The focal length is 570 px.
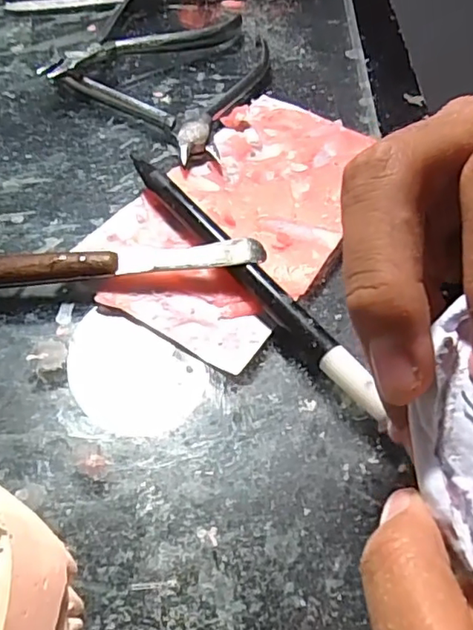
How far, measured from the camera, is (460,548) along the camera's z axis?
0.106m

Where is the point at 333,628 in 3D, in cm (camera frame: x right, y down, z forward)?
(2.3, 7.2, 14.1)

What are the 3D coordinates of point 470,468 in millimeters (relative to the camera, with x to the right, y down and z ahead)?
(44, 28, 110)

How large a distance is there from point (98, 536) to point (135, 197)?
12.4 centimetres

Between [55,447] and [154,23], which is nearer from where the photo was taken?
[55,447]

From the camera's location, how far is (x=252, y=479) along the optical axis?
161 millimetres

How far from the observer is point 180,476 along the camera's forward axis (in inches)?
6.28

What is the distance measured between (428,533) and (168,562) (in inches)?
2.88

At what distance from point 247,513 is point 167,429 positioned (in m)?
0.032

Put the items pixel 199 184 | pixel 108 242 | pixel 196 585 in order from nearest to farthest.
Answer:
pixel 196 585 → pixel 108 242 → pixel 199 184

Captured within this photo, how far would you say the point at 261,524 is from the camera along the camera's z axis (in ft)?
0.504

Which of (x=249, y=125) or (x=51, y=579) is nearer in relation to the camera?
(x=51, y=579)

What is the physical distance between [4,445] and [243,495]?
66mm

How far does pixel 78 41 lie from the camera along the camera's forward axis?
11.76 inches

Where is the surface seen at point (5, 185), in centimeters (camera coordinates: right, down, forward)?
(-9.2, -5.2, 22.2)

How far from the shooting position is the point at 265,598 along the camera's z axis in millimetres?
143

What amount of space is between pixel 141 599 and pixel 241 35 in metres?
0.289

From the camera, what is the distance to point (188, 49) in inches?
11.52

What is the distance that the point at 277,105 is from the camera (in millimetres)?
267

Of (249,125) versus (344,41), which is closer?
(249,125)

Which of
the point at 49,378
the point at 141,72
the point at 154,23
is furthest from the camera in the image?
the point at 154,23

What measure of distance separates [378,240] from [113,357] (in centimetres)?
9.5

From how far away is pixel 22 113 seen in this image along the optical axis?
0.251 m
